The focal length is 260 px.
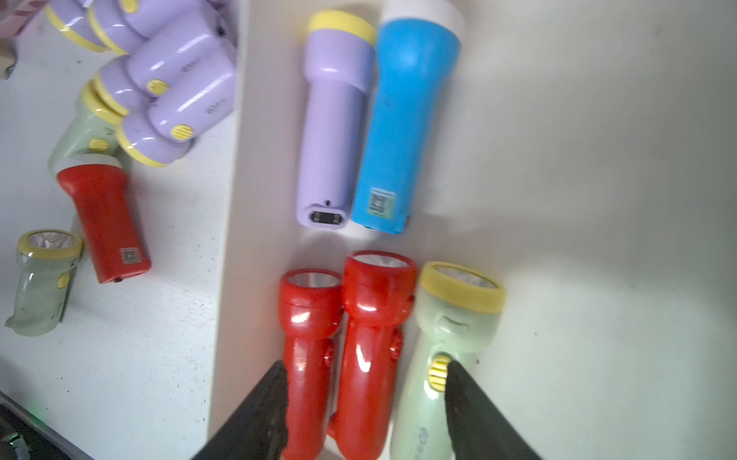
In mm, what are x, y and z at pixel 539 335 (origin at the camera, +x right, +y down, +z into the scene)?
(104, 61, 155)

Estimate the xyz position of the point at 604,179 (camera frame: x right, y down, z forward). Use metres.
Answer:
(0.132, -0.025, 0.143)

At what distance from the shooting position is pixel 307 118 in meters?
0.164

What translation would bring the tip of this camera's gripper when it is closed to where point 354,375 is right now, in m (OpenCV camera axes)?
(-0.008, 0.032, 0.060)

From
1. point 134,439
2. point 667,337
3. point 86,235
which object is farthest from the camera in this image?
point 134,439

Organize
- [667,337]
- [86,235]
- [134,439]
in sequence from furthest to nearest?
[134,439], [86,235], [667,337]

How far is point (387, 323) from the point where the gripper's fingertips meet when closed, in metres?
0.053

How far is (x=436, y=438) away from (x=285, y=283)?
11.7cm

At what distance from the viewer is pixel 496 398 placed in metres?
0.165

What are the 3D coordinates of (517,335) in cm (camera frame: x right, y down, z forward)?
(9.3, 6.2, 15.9)

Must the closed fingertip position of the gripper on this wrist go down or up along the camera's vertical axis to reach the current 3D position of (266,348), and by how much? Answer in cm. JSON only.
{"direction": "down", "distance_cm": 2.5}

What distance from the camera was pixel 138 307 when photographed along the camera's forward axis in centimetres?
28.1

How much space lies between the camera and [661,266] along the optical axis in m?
0.136

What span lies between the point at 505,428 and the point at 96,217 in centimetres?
35.1

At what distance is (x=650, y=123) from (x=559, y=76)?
0.165ft

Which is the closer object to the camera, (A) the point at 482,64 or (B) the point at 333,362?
(A) the point at 482,64

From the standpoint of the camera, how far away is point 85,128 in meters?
0.244

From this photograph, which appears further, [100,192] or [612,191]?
[100,192]

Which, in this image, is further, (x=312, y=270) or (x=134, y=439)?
(x=134, y=439)

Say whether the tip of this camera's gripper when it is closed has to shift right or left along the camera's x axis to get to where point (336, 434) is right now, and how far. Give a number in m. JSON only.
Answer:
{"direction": "left", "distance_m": 0.020}

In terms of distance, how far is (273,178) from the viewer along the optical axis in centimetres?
15.9

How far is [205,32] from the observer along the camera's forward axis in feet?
0.659

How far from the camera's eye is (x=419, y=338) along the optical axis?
145 millimetres

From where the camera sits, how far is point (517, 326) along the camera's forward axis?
15.9 cm

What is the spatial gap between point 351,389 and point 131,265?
0.816 ft

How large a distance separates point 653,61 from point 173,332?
0.414m

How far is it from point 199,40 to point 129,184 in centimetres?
17.6
